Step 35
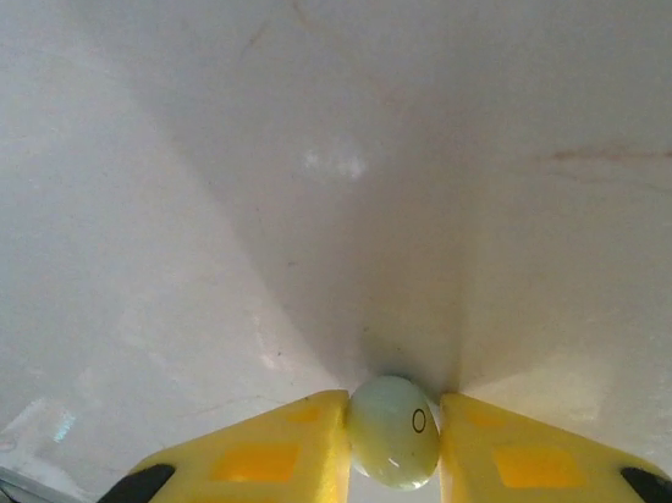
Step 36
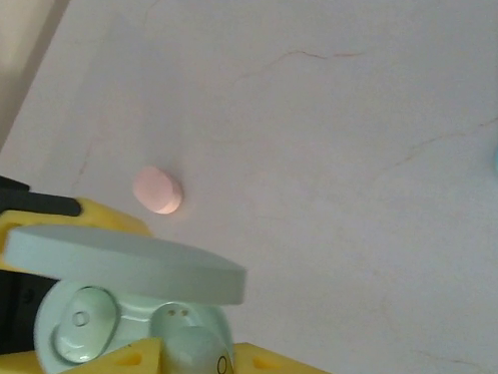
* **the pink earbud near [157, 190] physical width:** 5.8 cm
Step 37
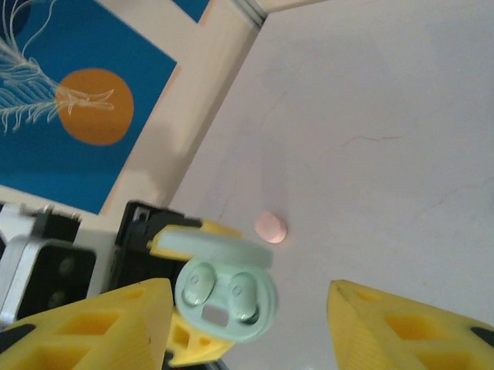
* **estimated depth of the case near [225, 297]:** 15.5 cm
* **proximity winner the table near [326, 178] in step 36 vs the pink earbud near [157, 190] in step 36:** The table
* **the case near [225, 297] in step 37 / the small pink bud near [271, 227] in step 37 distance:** 33.2 cm
